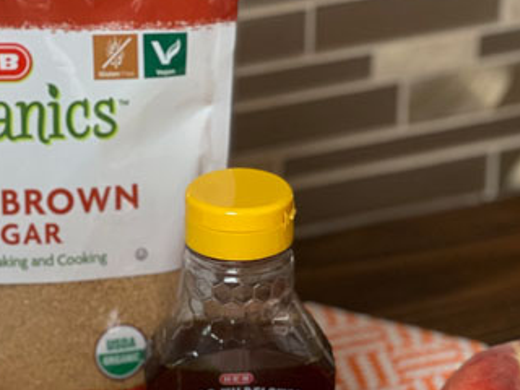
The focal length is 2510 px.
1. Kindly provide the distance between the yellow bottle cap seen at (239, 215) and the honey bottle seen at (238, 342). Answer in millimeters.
60 millimeters.
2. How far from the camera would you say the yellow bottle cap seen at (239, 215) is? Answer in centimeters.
85 centimeters.
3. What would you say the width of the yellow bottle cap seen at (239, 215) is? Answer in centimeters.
4 centimeters.
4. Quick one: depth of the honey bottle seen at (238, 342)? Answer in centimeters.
89 centimeters.
